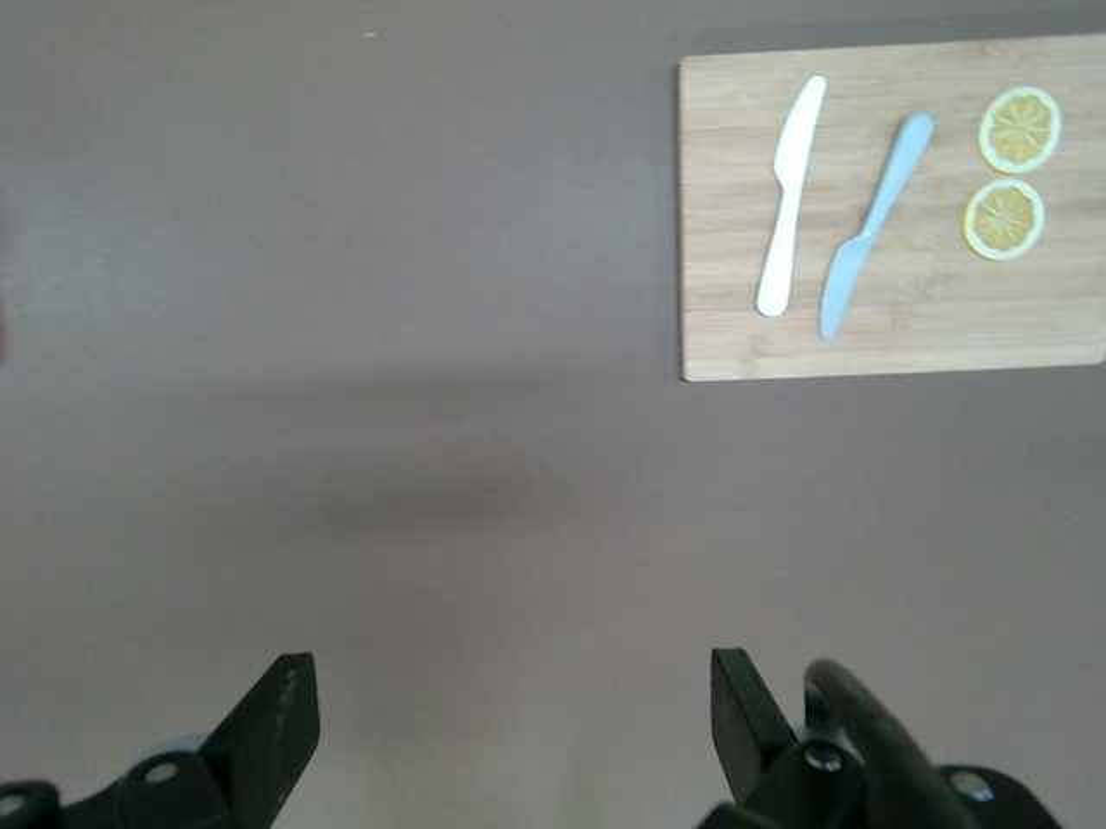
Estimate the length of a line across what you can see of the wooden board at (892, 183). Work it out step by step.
Actual size ≈ 23.7 cm
Endpoints: (887, 47), (899, 372)
Apparent size = √((899 - 887)² + (372 - 47)²) = 325 px
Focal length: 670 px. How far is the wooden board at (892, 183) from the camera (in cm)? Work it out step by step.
Distance = focal length · actual size / apparent size = 670 · 23.7 / 325 = 48.9 cm
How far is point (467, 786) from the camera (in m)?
0.605
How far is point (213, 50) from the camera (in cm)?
49.6
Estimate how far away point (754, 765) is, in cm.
12.0
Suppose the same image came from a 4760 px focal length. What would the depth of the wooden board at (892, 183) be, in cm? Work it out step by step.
Distance = focal length · actual size / apparent size = 4760 · 23.7 / 325 = 347.1 cm
